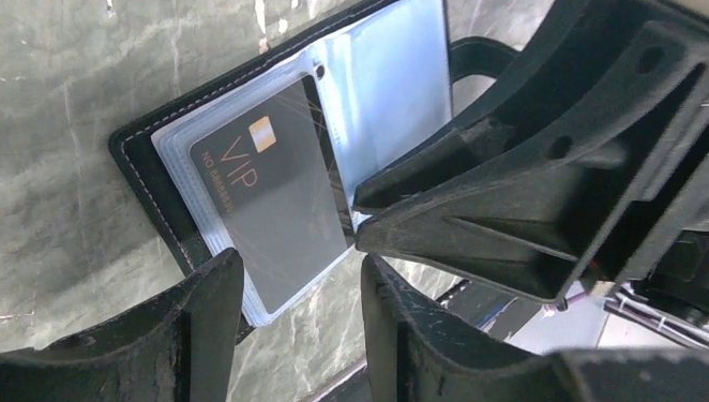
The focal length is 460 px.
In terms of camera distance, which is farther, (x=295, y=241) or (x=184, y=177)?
(x=295, y=241)

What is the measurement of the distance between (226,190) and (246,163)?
0.012 metres

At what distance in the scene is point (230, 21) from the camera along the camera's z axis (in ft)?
0.483

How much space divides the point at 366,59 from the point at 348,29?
15 millimetres

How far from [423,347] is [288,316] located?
0.513 feet

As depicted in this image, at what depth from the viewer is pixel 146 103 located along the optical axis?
136 mm

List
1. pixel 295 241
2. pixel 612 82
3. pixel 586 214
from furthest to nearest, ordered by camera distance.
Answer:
1. pixel 295 241
2. pixel 586 214
3. pixel 612 82

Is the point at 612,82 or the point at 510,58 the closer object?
the point at 612,82

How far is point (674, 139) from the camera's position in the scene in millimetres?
141

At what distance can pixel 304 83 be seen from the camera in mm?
166

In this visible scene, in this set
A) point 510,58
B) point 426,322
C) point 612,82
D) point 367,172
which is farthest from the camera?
point 510,58

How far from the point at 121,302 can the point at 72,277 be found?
2.1 centimetres

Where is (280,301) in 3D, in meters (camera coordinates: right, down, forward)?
(-0.032, 0.043, 0.195)

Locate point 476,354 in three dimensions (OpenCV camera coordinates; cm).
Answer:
(1.8, 2.3, 7.0)

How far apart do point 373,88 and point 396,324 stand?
0.418 ft

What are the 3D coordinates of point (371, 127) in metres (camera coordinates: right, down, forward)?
(0.007, -0.032, 0.201)

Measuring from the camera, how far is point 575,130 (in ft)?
0.488

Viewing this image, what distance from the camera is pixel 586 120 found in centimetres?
14.7

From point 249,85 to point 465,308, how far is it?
27.8 cm

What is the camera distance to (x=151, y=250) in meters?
0.155

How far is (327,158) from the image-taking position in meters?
0.186

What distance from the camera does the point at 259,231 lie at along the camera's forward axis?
17.3cm

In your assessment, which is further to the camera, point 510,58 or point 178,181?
point 510,58
